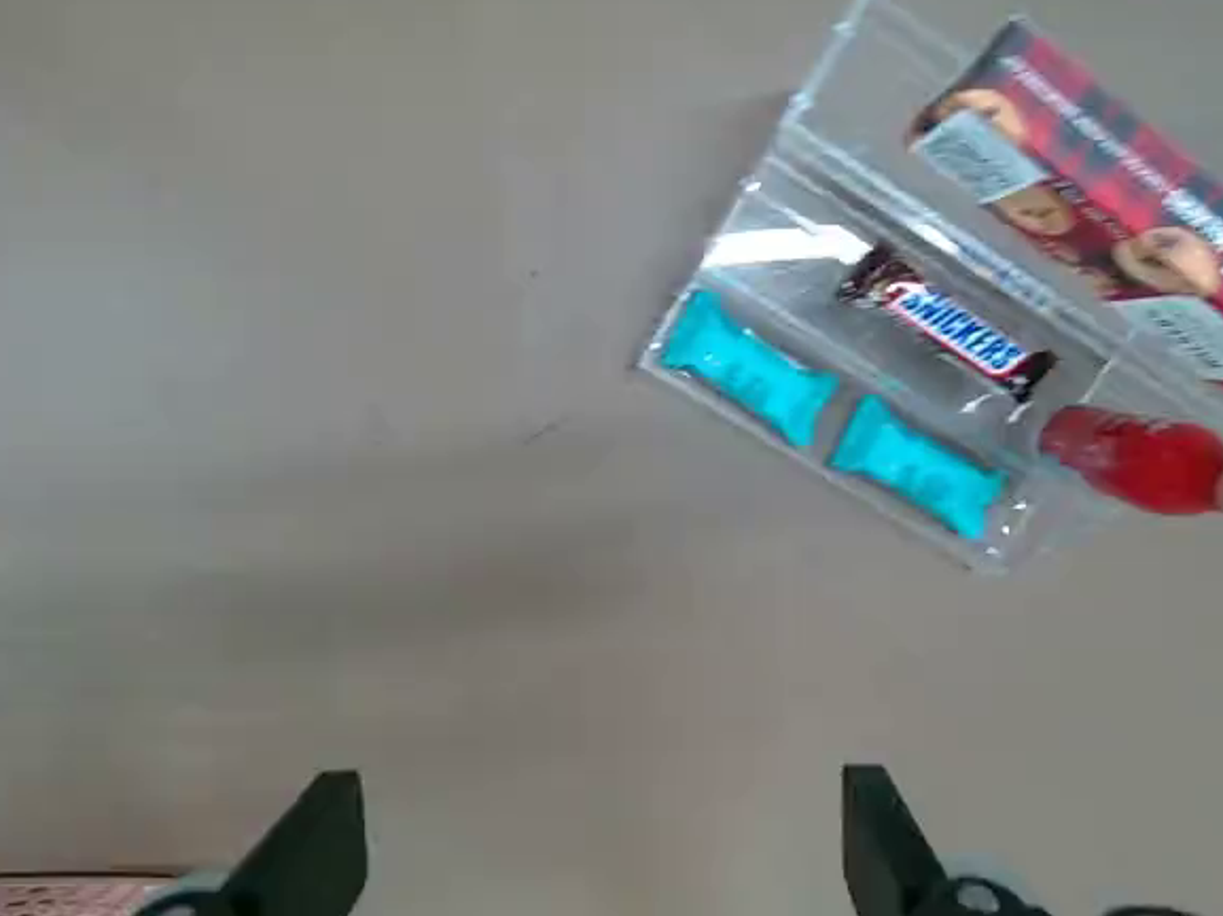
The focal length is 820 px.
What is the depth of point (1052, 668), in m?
0.65
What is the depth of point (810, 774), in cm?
66.6
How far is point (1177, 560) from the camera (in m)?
0.64
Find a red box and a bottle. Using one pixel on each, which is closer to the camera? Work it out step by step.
Red box: at (1050, 151), depth ≈ 36.6 cm
Bottle: at (1164, 467), depth ≈ 42.1 cm
Compare the depths: 36.6 < 42.1
Closer to the camera: red box
